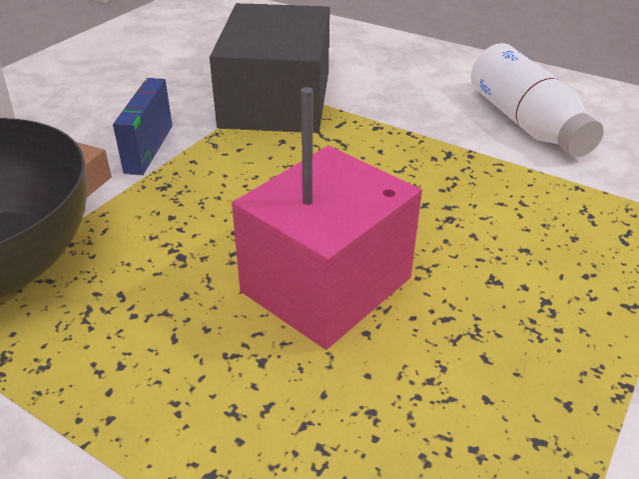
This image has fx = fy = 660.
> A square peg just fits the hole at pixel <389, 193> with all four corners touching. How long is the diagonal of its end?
Approximately 0.007m.
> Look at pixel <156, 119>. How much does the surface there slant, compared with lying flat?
Approximately 90 deg.
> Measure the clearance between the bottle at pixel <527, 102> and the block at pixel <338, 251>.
Approximately 0.175m.
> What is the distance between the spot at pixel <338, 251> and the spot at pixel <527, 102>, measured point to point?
Approximately 0.266m.
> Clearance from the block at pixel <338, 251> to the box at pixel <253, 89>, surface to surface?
Approximately 0.125m.
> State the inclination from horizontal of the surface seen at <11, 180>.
Approximately 53 deg.
